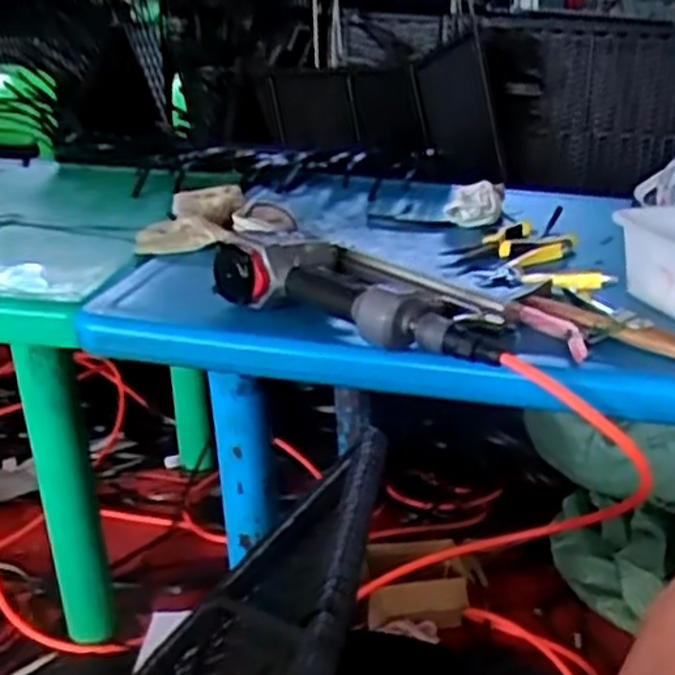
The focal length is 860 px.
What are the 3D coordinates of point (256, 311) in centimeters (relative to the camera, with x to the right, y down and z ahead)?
(-7.1, -2.3, 78.5)

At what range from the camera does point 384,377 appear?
0.728 metres

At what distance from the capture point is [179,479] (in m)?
1.494

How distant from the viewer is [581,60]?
2.444 meters

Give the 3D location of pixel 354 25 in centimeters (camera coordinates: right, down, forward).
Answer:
(5.1, -84.3, 239.3)

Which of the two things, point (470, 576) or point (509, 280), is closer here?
point (509, 280)

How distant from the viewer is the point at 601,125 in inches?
99.12

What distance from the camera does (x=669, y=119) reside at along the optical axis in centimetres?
258.7

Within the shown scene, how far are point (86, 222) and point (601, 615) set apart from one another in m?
0.841

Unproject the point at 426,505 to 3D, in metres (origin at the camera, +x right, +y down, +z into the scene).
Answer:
(0.139, 0.263, 1.321)

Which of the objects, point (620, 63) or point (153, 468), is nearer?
point (153, 468)

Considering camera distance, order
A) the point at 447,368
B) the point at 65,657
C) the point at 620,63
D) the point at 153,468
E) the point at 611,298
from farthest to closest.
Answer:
the point at 620,63 > the point at 153,468 > the point at 65,657 > the point at 611,298 > the point at 447,368

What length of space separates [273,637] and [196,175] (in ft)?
3.082

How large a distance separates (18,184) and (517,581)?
0.905 m

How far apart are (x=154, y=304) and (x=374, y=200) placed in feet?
1.441

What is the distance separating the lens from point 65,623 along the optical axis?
3.666ft

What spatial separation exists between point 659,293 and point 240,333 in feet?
1.267

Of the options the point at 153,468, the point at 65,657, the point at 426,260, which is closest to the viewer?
the point at 426,260

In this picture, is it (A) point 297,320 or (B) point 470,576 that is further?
(B) point 470,576

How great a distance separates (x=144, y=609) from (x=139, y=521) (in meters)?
0.188

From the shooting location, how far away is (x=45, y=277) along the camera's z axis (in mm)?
920

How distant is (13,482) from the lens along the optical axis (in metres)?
1.446

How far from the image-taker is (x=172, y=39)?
2.199 metres
